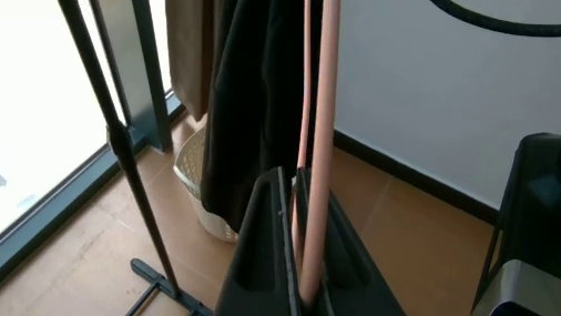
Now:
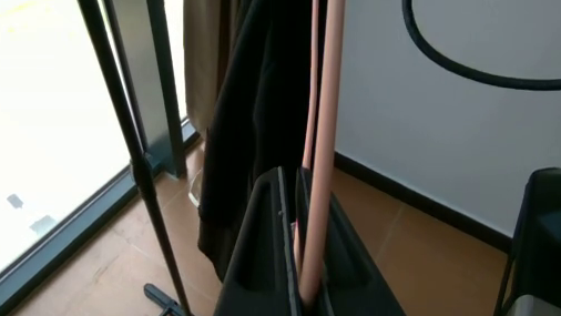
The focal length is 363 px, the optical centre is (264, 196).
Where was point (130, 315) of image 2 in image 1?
[117, 290]
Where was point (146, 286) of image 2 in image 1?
[133, 261]
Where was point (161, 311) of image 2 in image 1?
[148, 285]
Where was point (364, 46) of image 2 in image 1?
[354, 12]
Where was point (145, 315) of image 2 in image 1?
[133, 290]
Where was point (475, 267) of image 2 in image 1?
[461, 239]
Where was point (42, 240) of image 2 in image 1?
[24, 216]
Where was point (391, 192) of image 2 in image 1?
[380, 165]
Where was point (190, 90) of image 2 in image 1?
[174, 61]
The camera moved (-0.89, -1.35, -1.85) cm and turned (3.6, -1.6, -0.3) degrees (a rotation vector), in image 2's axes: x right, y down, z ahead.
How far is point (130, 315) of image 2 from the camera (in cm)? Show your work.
Match in image 1: (117, 290)
Lens distortion: small
Corrected for the turn = (117, 290) rotated by (-3.6, 1.6, 0.3) degrees = (126, 313)
Parallax in x = 126 − 130 = -4 px, too small to triangulate
Estimated depth ≈ 124.7 cm
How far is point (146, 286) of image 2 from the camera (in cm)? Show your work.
Match in image 1: (133, 261)
Lens distortion: small
Corrected for the turn = (133, 261) rotated by (-3.6, 1.6, 0.3) degrees = (142, 283)
Parallax in x = 142 − 146 = -4 px, too small to triangulate
Estimated depth ≈ 128.4 cm
